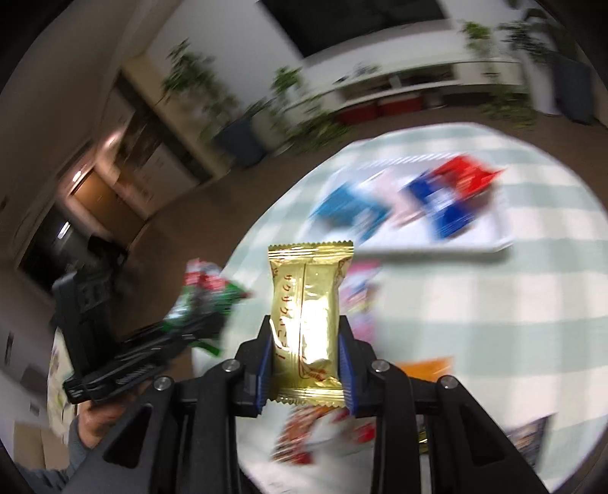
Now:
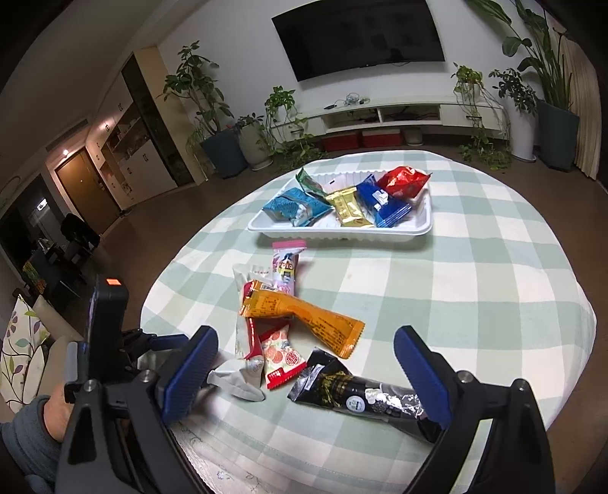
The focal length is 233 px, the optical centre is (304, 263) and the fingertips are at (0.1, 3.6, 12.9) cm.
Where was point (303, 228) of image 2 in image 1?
[369, 245]
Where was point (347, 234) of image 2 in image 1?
[421, 249]
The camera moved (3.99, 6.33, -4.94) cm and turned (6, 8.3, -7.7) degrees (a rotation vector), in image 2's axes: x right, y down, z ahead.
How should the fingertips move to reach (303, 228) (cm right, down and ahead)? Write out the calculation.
In image 1: (369, 245)
Lens distortion: small
Without the rotation = (369, 245) rotated by (-6, -8.3, 7.7) degrees = (334, 276)
Disparity in y = 276 - 228 = 48 px
Pixels from centre = 276 - 263 = 13 px
Depth = (focal length * move down - pixels from centre * move ahead) / disparity = (233 * 6.33 - 13 * (-4.94)) / 48 = (1474.89 - (-64.22)) / 48 = 1539.11 / 48 = 32.1 cm
Right of the camera = (x - centre x) * depth / focal length = (303 - 304) * 32.1 / 233 = -0.1 cm
Down from the camera = (y - centre y) * depth / focal length = (228 - 263) * 32.1 / 233 = -4.8 cm
From the fingertips = (right, down, depth) - fingertips = (-0.1, -4.8, 32.1) - (0.1, 3.6, 12.9) = (-0.2, -8.4, 19.2) cm
Between the fingers? no
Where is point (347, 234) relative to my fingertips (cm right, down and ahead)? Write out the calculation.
In image 1: (421, 249)
Lens distortion: small
Without the rotation = (421, 249) rotated by (-6, -8.3, 7.7) degrees = (381, 286)
Disparity in y = 286 - 234 = 52 px
Pixels from centre = 286 - 263 = 23 px
Depth = (focal length * move down - pixels from centre * move ahead) / disparity = (233 * 6.33 - 23 * (-4.94)) / 52 = (1474.89 - (-113.62)) / 52 = 1588.51 / 52 = 30.5 cm
Right of the camera = (x - centre x) * depth / focal length = (347 - 304) * 30.5 / 233 = 5.6 cm
Down from the camera = (y - centre y) * depth / focal length = (234 - 263) * 30.5 / 233 = -3.8 cm
From the fingertips = (right, down, depth) - fingertips = (5.6, -3.8, 30.5) - (0.1, 3.6, 12.9) = (5.5, -7.4, 17.6) cm
Between the fingers? no
